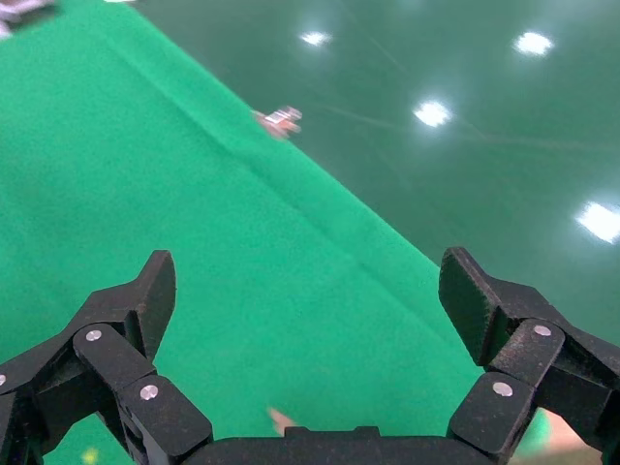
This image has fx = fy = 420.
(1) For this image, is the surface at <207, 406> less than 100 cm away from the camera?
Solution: Yes
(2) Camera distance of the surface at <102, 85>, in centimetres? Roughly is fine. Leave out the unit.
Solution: 76
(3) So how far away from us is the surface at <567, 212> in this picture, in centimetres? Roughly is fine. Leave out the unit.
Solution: 58
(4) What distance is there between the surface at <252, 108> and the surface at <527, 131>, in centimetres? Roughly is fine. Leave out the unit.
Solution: 43
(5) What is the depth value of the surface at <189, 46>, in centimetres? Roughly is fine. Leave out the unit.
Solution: 82
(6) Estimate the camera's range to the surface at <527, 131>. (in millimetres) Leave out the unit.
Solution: 657
